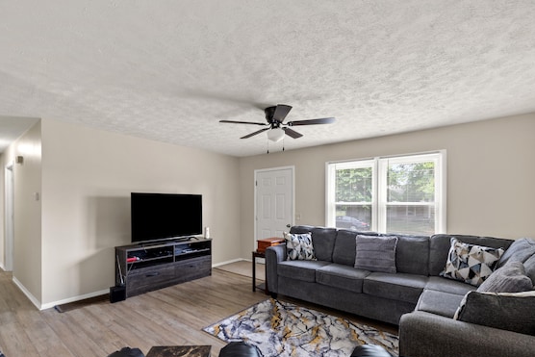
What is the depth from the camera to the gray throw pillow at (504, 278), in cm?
175.9
